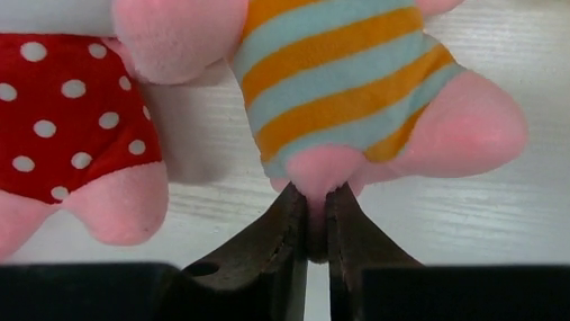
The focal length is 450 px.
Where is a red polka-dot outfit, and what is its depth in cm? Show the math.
Pixel: (61, 117)
Edges: (67, 35), (67, 194)
Size in pixels = 194 − 35 = 159 px
Physical size ≈ 6.8 cm
Depth = focal length × physical size / size in pixels = 450 × 6.8 / 159 = 19.2 cm
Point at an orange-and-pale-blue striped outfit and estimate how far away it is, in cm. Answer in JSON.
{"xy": [336, 62], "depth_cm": 14.2}
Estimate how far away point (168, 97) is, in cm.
23.9
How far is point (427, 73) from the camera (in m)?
0.148
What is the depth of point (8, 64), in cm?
16.9
